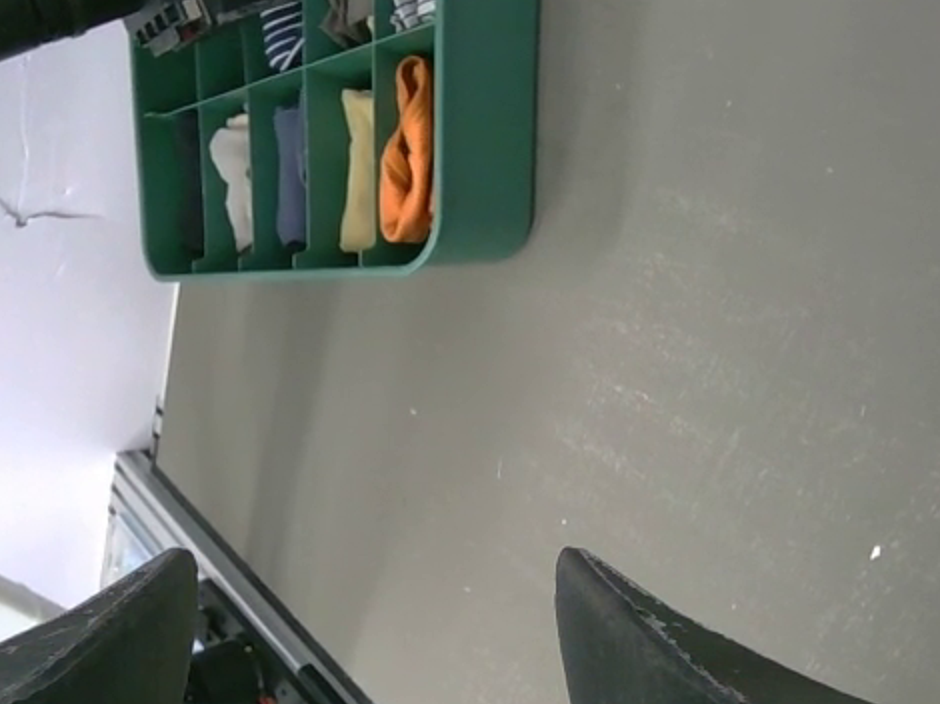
Lateral offset direction of the green tray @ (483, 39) relative to the TCP: left or right?
right
From the wrist camera view, how far is the cloth @ (411, 149) from the fingertips? Use m.
~0.303 m
By how much should the gripper move forward to bring its tips level with the green tray? Use m.
~0.308 m
